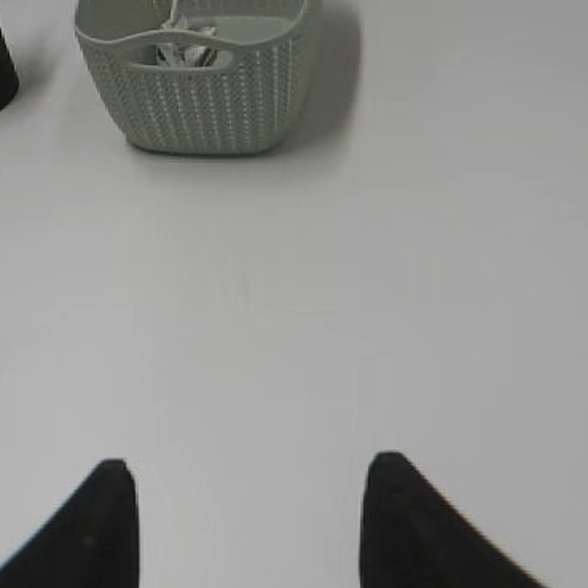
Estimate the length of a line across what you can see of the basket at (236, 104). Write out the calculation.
True span ~ 13.9 cm
Edge pixels: (93, 77), (309, 77)
Span in pixels = 309 - 93 = 216 px
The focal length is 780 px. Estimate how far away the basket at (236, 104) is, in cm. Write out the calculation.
Distance from the camera = focal length * true span / span in pixels = 780 * 13.9 / 216 = 50.2 cm
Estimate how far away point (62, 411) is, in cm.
40.9
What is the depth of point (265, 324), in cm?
43.5
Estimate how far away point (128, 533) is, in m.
0.110
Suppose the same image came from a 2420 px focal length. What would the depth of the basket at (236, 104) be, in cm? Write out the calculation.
Distance from the camera = focal length * true span / span in pixels = 2420 * 13.9 / 216 = 155.7 cm
